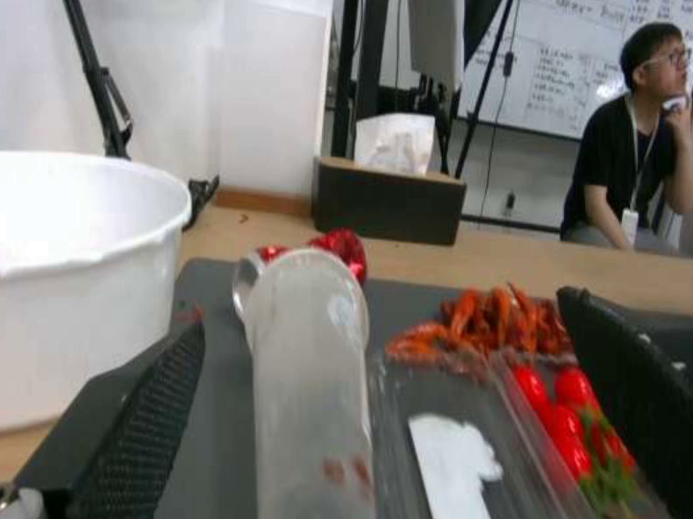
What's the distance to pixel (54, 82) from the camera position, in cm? Around 66.7 cm
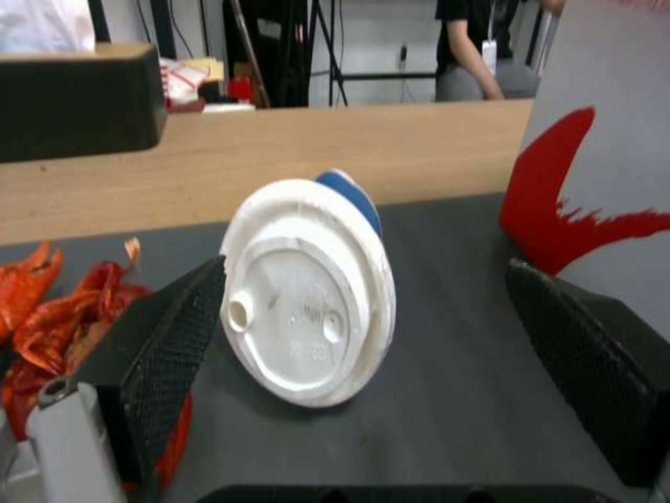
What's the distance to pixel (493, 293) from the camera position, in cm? Around 25.6 cm
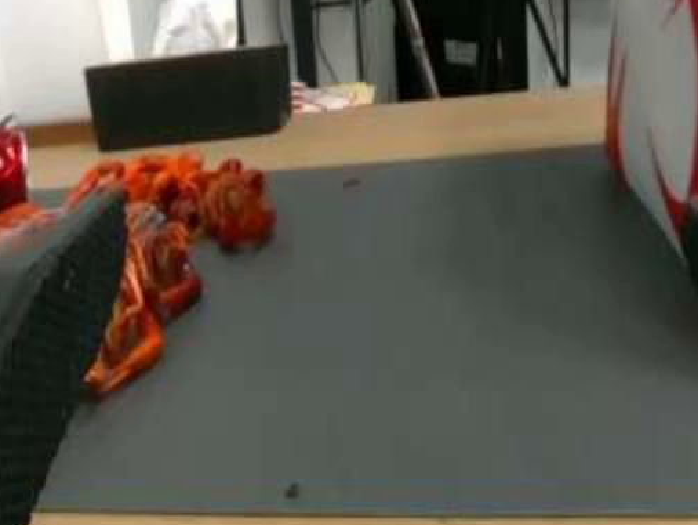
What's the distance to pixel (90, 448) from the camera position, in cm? Around 29.3 cm
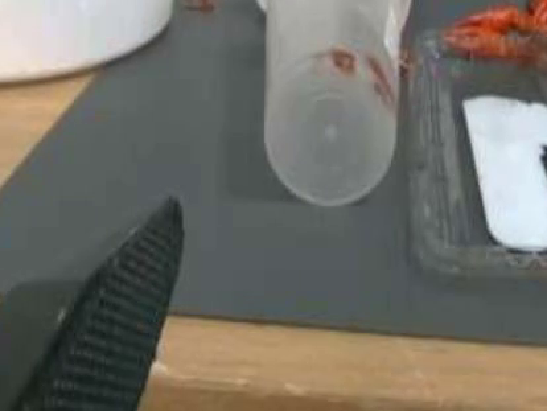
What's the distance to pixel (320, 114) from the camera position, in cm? Around 27.3 cm
